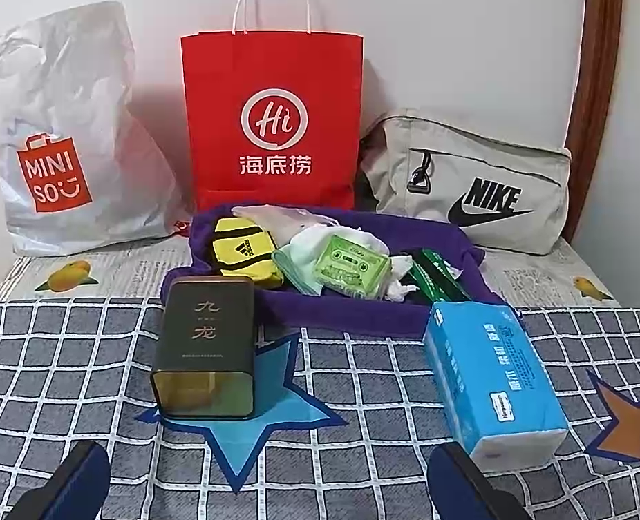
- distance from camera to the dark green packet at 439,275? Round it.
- 51 centimeters
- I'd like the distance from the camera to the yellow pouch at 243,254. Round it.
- 47 centimeters
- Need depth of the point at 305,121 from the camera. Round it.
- 54 centimeters
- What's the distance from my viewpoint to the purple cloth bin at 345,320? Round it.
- 42 centimeters
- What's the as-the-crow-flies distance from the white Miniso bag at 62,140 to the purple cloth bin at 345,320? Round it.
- 38 centimeters
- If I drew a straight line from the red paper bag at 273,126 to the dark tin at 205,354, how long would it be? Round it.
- 34 centimeters
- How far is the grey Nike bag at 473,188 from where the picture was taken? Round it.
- 58 centimeters
